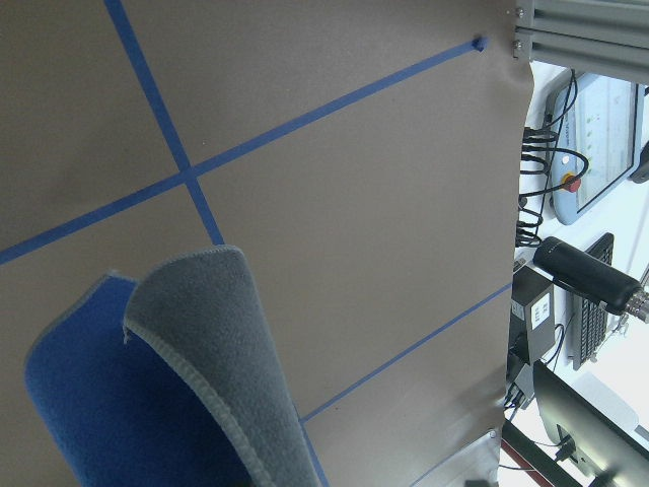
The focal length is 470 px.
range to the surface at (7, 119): 308 millimetres
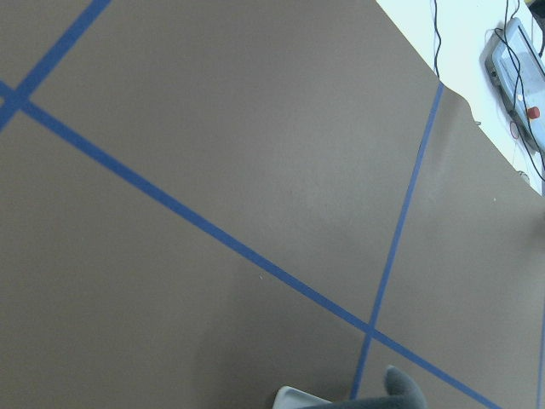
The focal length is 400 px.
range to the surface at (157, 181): 343 millimetres
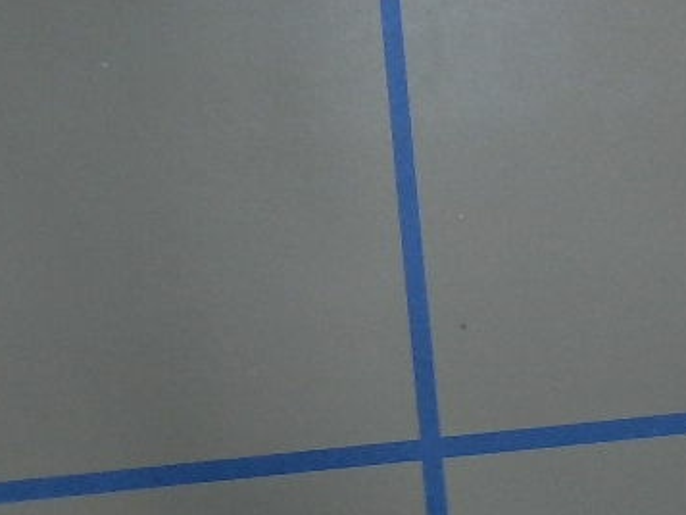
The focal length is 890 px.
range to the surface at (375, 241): 437 millimetres
